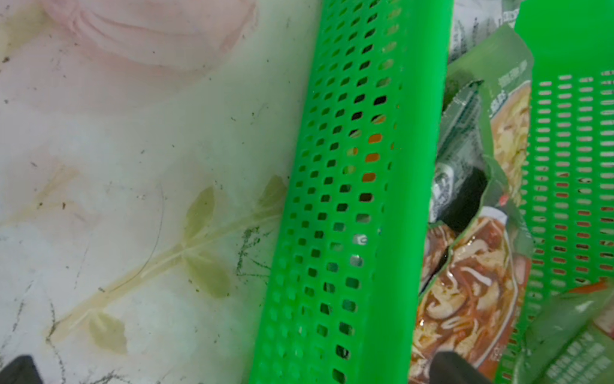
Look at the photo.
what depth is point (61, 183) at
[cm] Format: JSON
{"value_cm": 14.0}
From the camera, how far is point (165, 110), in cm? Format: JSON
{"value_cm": 16.9}
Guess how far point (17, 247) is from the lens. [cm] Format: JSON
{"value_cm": 13.1}
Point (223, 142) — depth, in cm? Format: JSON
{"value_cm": 19.1}
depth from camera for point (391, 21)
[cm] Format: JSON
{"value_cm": 16.0}
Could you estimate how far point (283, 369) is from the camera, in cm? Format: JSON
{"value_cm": 17.3}
